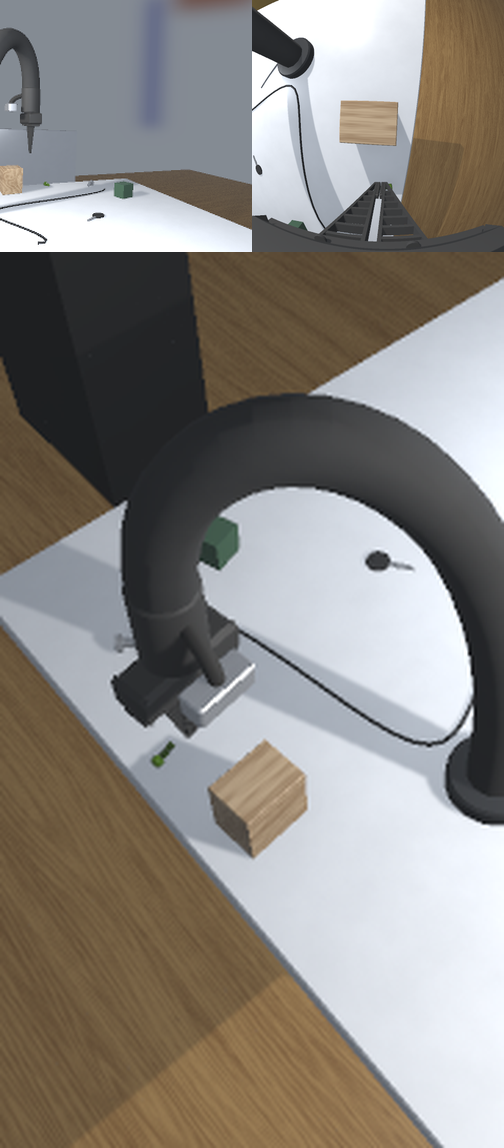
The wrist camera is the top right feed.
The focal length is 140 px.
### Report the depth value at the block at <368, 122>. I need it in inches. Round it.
6 in

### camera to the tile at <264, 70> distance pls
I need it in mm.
251 mm

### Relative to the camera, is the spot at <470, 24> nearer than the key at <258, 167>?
no

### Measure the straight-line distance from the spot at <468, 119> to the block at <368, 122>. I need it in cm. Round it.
115 cm

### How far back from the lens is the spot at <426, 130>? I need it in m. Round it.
1.05 m

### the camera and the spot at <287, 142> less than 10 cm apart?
no

